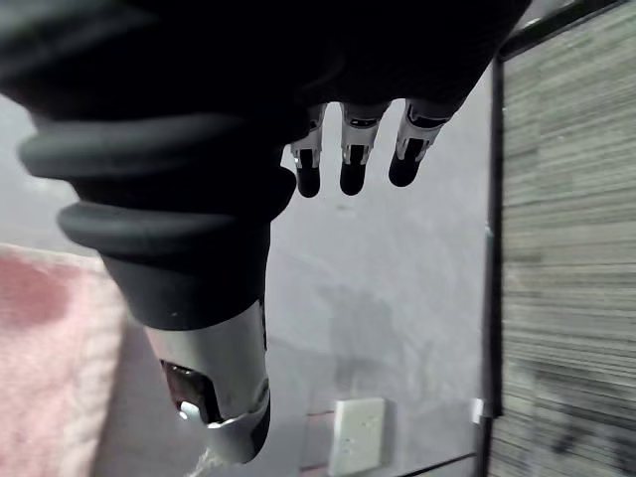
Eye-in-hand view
the surface at [576, 40] / the surface at [532, 326] distance ... 60.3 cm
the surface at [602, 387] z distance from camera ... 46.2 cm
closer: the surface at [589, 270] or the surface at [335, 270] ... the surface at [335, 270]
camera depth of the surface at [425, 129] ... 12.3 cm
distance from the surface at [456, 445] to the surface at [335, 270] ... 40.3 cm
